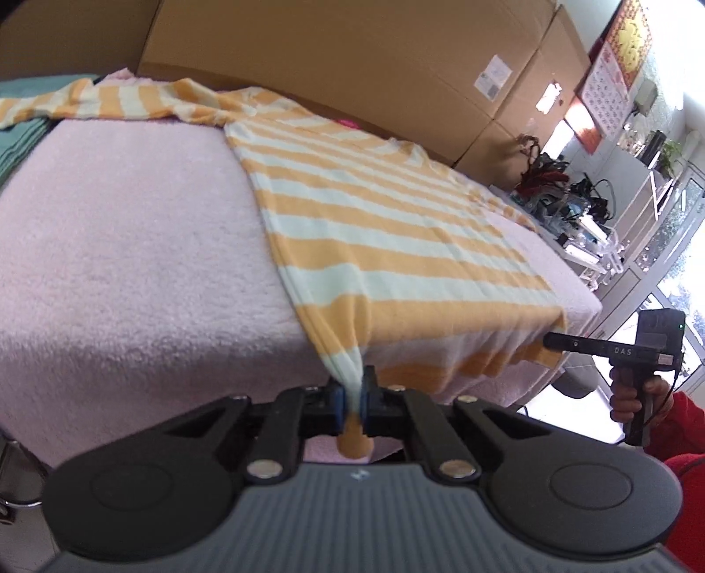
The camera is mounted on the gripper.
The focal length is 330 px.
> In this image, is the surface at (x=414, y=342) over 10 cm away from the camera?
yes
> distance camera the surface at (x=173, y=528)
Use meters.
roughly 0.038 m
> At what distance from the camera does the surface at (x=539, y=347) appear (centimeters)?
roughly 32.1 cm
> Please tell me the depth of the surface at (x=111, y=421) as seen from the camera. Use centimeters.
roughly 9.9 cm
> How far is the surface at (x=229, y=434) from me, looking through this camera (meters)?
roughly 0.070 m
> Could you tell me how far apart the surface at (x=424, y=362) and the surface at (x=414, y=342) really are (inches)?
roughly 1.0 in
